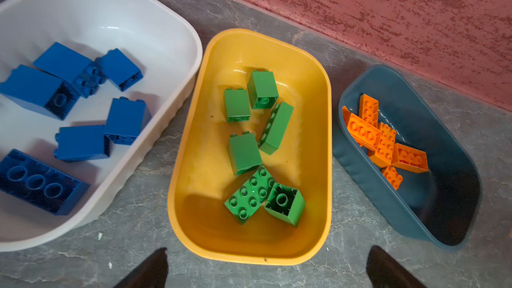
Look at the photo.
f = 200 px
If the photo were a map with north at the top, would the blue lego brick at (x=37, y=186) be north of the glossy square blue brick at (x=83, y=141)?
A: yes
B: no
B
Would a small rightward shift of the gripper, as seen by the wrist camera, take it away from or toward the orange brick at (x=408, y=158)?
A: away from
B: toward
B
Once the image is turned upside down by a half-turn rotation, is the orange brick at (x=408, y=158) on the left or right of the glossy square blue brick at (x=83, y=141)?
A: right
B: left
B
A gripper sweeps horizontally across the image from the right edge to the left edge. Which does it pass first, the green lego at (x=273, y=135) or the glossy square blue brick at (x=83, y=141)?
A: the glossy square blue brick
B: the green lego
B
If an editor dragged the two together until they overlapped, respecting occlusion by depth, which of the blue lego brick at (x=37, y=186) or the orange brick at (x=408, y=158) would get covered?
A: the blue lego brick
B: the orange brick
B
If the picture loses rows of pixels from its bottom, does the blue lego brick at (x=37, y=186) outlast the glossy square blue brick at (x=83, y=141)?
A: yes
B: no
B
